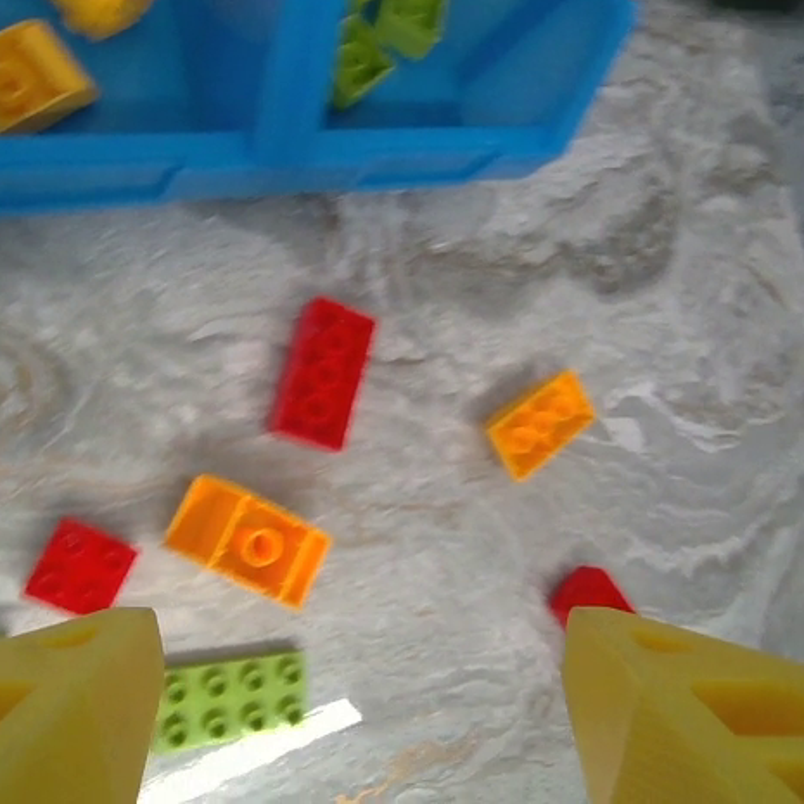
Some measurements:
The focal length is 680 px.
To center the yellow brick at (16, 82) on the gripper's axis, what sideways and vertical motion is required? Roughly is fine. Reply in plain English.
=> About 5 inches to the left and 3 inches up.
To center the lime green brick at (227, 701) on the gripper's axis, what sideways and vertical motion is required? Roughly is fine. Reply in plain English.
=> About 2 inches to the left and 6 inches down.
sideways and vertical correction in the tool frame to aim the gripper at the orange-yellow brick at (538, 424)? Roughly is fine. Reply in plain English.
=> The alignment correction needed for the orange-yellow brick at (538, 424) in the end effector's frame is 4 inches to the right and 4 inches down.
